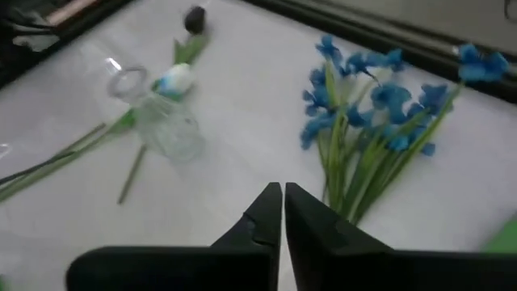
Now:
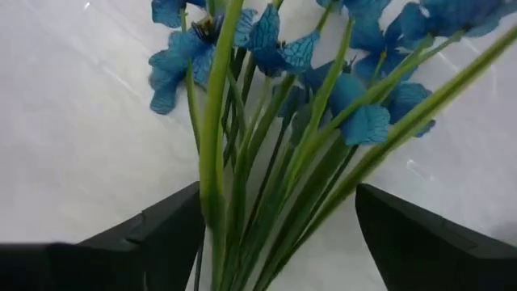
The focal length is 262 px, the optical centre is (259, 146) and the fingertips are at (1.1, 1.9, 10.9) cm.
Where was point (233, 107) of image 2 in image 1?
[340, 136]
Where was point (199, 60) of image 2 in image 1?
[328, 121]
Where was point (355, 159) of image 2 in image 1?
[400, 157]
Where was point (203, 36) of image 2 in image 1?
[329, 110]
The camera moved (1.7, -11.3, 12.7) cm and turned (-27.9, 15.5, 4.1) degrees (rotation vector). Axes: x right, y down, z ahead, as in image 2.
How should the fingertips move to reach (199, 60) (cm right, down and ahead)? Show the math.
Match in image 1: (328, 121)
Lens distortion: small
With the camera's turn undone = (328, 121) rotated by (27.9, -15.5, -4.1) degrees = (253, -27)
Parallax in y = -27 − 60 = -87 px
Pixels from centre = -27 − 146 = -173 px
Depth = (focal length × move down − pixels from centre × move ahead) ÷ parallax = (262 × (-11.3) − (-173) × 12.7) ÷ (-87) = (-2960.6 − (-2197.1)) ÷ (-87) = -763.5 ÷ (-87) = 8.8 cm
Right of the camera = (x − centre x) × depth ÷ focal length = (199 − 259) × 8.8 ÷ 262 = -2.0 cm
Down from the camera = (y − centre y) × depth ÷ focal length = (60 − 146) × 8.8 ÷ 262 = -2.9 cm
Offset = (right, down, depth) − fingertips = (-2.0, -2.9, 8.8) − (1.1, 1.9, 10.9) = (-3.1, -4.8, -2.1) cm
Between the fingers? no
